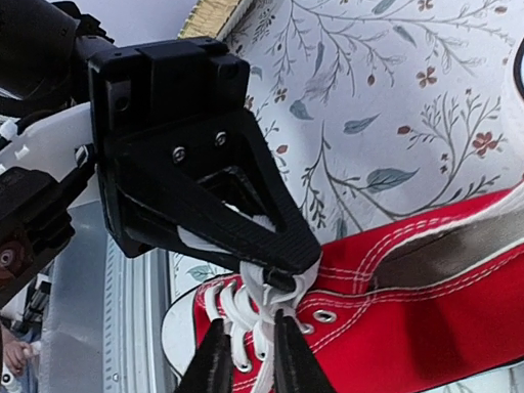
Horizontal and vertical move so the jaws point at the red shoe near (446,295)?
right 0.066 m, up 0.002 m

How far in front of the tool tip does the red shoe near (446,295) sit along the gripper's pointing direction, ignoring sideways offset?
0.005 m

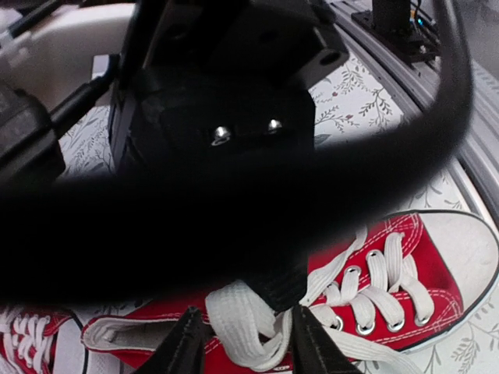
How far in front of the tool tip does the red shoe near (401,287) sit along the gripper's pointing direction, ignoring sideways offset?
0.015 m

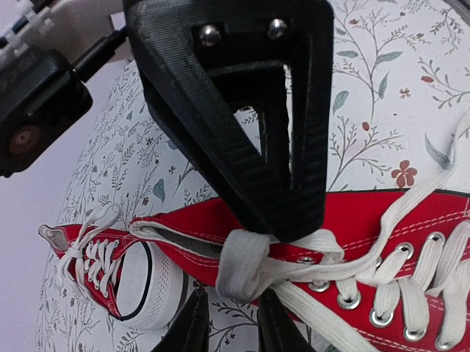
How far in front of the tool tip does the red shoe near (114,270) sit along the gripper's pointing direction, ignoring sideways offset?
0.073 m

